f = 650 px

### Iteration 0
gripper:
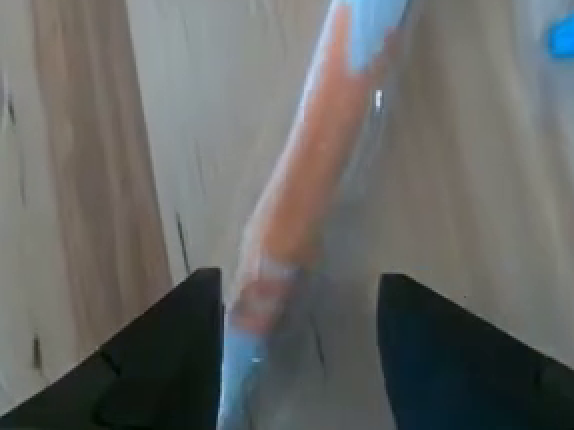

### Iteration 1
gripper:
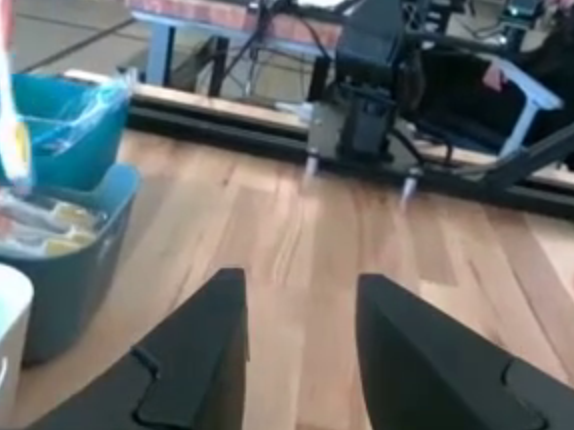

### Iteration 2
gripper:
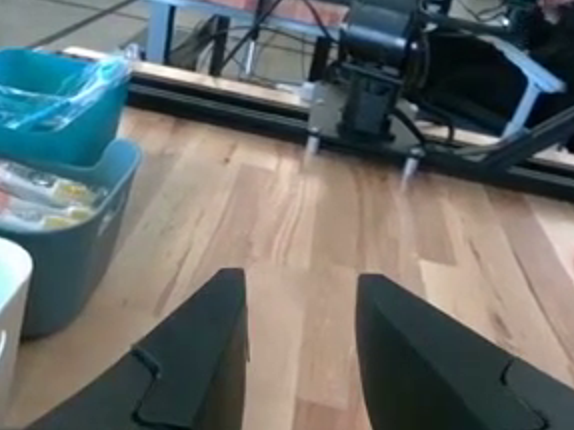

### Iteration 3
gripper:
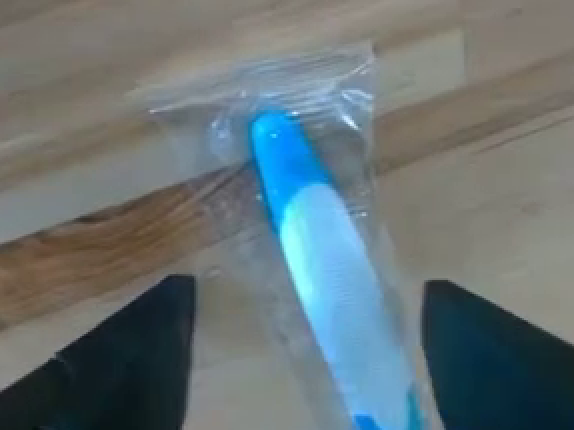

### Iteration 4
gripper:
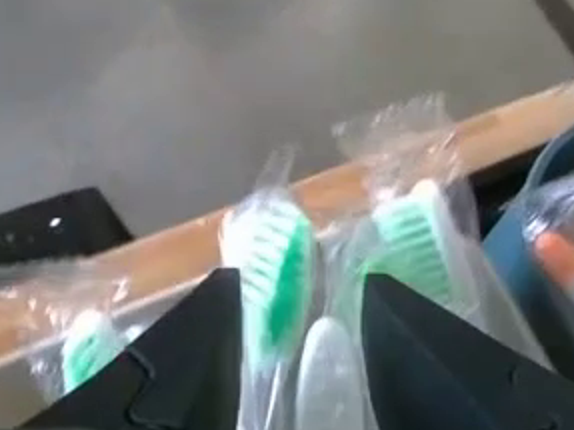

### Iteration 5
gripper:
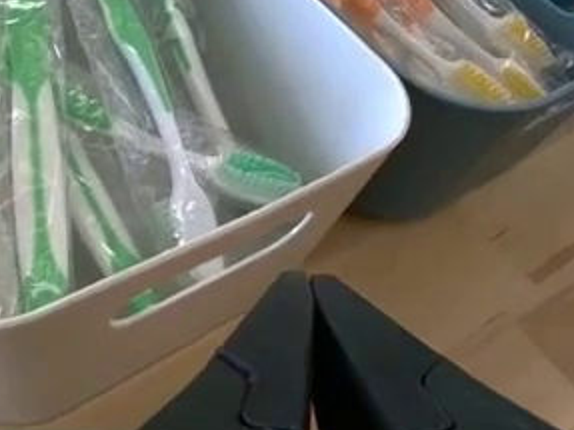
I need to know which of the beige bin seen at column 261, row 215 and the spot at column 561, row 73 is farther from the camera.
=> Depth comparison of the beige bin seen at column 261, row 215 and the spot at column 561, row 73: the farther is the spot at column 561, row 73.
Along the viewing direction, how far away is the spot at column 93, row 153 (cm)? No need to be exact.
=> The camera's distance to the spot at column 93, row 153 comes out to 19 centimetres.
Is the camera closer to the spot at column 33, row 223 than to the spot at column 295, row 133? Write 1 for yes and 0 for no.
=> 1
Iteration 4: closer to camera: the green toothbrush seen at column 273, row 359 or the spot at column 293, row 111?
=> From the camera's viewpoint, the closer of the green toothbrush seen at column 273, row 359 and the spot at column 293, row 111 is the green toothbrush seen at column 273, row 359.
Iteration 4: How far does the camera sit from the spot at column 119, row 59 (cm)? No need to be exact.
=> The estimated depth of the spot at column 119, row 59 from the camera is 126 centimetres.
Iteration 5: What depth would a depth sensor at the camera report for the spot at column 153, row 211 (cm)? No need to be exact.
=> Relative to the camera, the spot at column 153, row 211 sits at a depth of 19 centimetres.
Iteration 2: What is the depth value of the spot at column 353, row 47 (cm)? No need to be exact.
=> From the lens, the spot at column 353, row 47 is about 67 centimetres away.
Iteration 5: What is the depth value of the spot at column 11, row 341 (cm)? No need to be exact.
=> The scene depth at the spot at column 11, row 341 is 12 centimetres.
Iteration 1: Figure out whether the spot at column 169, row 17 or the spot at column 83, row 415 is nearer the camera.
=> Between the spot at column 83, row 415 and the spot at column 169, row 17, the lens is nearest to the spot at column 83, row 415.
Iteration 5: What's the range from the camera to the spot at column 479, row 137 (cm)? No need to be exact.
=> Judging by eye, the spot at column 479, row 137 is 20 centimetres from the camera.
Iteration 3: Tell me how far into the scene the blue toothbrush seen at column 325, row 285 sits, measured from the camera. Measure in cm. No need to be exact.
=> The blue toothbrush seen at column 325, row 285 appears at a camera distance of 10 centimetres.
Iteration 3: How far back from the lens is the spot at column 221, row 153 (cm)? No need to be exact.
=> Along the camera's viewing axis, the spot at column 221, row 153 is 9 centimetres out.
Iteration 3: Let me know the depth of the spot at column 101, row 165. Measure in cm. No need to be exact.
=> The spot at column 101, row 165 is at a depth of 9 centimetres.
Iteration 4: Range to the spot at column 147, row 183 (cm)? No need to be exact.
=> The camera sees the spot at column 147, row 183 at a depth of 118 centimetres.
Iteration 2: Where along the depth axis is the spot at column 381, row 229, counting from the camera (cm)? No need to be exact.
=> Measured from the camera, the spot at column 381, row 229 is 57 centimetres away.
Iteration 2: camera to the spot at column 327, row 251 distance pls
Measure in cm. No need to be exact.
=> In camera coordinates, the spot at column 327, row 251 has a depth of 52 centimetres.
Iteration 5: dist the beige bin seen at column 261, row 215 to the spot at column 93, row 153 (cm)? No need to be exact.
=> The Euclidean distance from the beige bin seen at column 261, row 215 to the spot at column 93, row 153 measures 7 centimetres.
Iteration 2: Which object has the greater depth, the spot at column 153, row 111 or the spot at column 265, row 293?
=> Out of the spot at column 153, row 111 and the spot at column 265, row 293, the one further from the camera is the spot at column 153, row 111.
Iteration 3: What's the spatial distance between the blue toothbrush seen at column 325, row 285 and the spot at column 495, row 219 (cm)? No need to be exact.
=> The Euclidean distance from the blue toothbrush seen at column 325, row 285 to the spot at column 495, row 219 measures 3 centimetres.
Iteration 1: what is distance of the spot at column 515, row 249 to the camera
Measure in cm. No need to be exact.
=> The depth of the spot at column 515, row 249 is 63 centimetres.
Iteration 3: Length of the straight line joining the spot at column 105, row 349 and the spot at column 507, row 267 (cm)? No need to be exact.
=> The straight-line distance between the spot at column 105, row 349 and the spot at column 507, row 267 is 7 centimetres.
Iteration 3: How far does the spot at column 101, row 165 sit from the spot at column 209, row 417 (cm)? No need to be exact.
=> distance from the spot at column 209, row 417 to the spot at column 101, row 165 is roughly 6 centimetres
